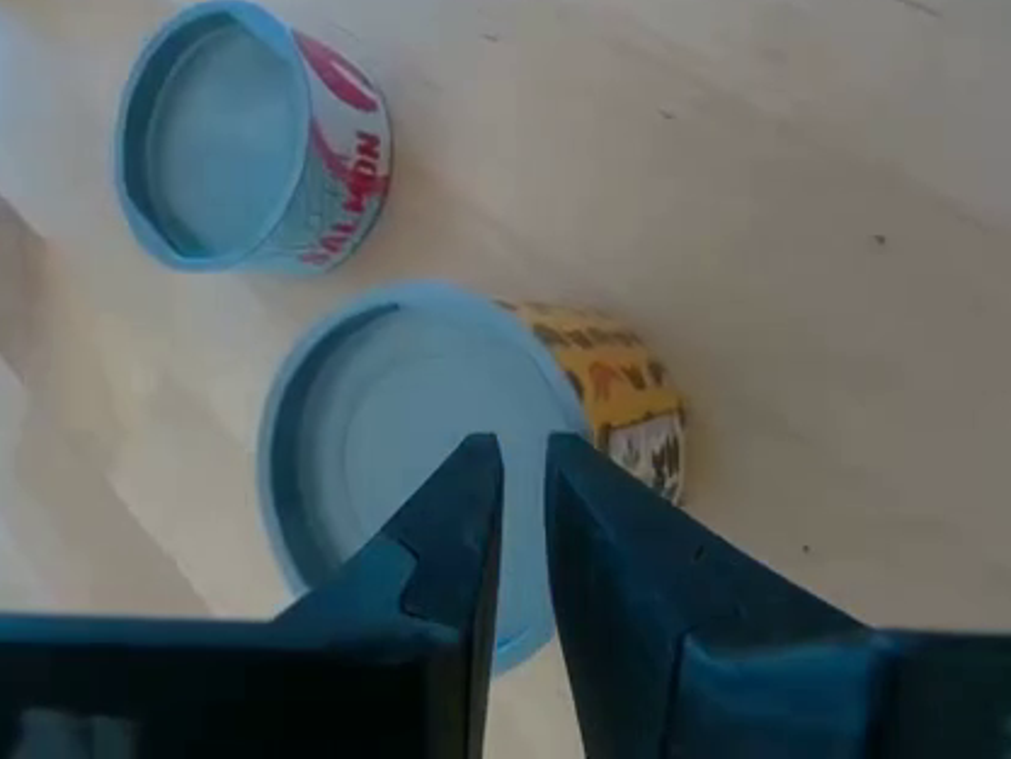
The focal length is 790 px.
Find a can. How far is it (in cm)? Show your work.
Position in the image: (253, 132)
Endpoints: (117, 133), (388, 139)
Size in the image = √((388 − 117)² + (139 − 133)²) = 271 px
Real size ≈ 7.0 cm
Distance from the camera = focal length × real size / size in the image = 790 × 7.0 / 271 = 20.4 cm
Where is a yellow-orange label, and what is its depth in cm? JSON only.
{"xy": [619, 379], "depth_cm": 13.8}
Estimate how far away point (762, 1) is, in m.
0.156
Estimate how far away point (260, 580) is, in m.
0.220
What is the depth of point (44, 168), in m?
0.272
